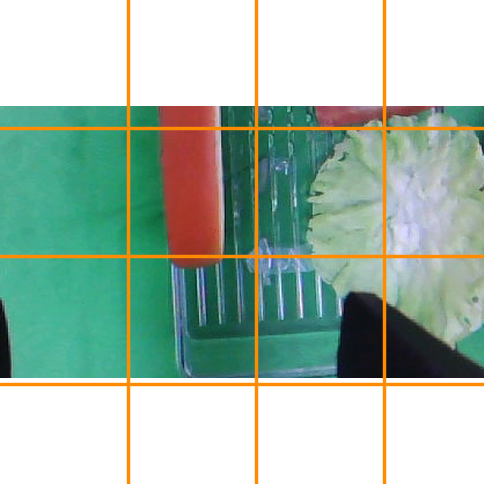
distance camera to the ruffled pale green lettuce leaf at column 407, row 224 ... 30.0 cm.
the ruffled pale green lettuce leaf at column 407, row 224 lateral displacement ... Right 12.5 cm.
